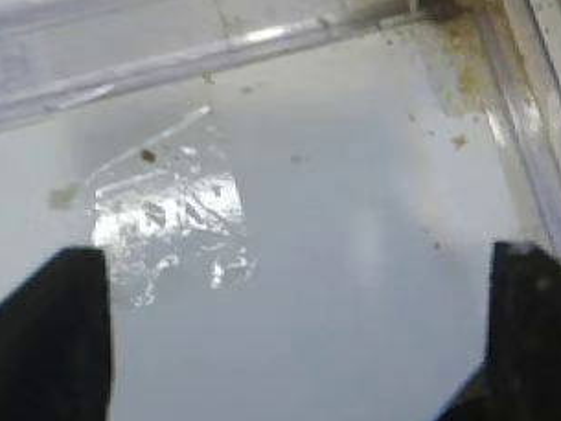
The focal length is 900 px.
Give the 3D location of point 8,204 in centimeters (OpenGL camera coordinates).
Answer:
(-8.1, 0.2, -27.1)

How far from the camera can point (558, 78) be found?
0.874ft

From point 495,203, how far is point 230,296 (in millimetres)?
81

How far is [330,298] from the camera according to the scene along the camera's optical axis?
0.852 ft

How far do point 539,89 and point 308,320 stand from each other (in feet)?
0.319

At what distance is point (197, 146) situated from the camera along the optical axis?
271mm

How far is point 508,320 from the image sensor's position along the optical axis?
0.112 m

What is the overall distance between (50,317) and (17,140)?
18.7 cm

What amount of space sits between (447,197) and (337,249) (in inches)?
1.40

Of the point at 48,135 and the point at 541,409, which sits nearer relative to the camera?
the point at 541,409

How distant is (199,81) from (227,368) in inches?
3.35

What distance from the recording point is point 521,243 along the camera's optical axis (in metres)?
0.259

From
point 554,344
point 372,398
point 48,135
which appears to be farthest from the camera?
point 48,135

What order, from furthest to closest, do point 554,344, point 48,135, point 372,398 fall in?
point 48,135 → point 372,398 → point 554,344

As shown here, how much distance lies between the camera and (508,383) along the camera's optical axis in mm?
115

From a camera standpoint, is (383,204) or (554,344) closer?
(554,344)

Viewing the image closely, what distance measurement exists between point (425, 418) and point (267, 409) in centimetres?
4.3

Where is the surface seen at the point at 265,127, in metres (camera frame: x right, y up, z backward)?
(-0.004, 0.025, -0.271)

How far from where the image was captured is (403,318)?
0.844ft

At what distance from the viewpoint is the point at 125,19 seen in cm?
28.1

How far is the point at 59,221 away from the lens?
10.59 inches

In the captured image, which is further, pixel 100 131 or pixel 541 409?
pixel 100 131

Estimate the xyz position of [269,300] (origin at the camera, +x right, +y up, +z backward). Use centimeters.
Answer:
(-0.3, -2.5, -26.1)
